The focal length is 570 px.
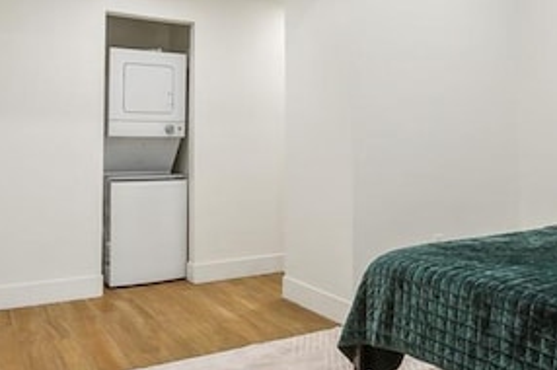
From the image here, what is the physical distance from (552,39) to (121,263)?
3.70 m

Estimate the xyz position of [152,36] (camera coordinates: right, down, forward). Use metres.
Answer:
(-1.22, -1.51, 5.93)

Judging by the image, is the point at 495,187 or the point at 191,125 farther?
the point at 191,125

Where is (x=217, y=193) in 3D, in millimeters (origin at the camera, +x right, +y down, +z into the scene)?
(-480, 66, 4918)

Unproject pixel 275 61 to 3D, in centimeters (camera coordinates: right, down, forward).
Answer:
(0, -111, 511)

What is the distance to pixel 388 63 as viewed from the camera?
3.62 metres

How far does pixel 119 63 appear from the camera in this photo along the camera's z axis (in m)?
4.66

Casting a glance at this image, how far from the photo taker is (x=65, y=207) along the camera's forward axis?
14.5ft

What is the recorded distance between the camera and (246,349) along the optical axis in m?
3.19

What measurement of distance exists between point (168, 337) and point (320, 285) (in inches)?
40.6

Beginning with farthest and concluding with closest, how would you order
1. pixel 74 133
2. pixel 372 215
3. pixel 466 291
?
pixel 74 133 → pixel 372 215 → pixel 466 291

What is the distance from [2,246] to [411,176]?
2.85 meters

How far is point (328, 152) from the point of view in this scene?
12.4ft

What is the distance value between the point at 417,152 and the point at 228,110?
1854 mm

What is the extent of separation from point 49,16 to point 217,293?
2347 mm

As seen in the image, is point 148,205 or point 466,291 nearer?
point 466,291

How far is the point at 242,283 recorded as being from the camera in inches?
187

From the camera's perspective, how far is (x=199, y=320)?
149 inches

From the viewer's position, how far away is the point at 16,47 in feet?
14.0

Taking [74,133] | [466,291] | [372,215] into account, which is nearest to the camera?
[466,291]

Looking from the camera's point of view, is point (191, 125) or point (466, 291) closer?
point (466, 291)

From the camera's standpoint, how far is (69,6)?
4385 mm

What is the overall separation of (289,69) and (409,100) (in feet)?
3.17
